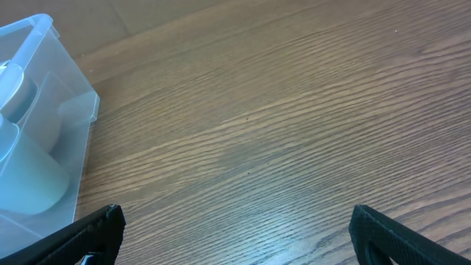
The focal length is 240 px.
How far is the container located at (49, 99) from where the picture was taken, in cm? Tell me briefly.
28.1 cm, roughly.
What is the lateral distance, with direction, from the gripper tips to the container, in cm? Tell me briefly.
About 21.9 cm left.
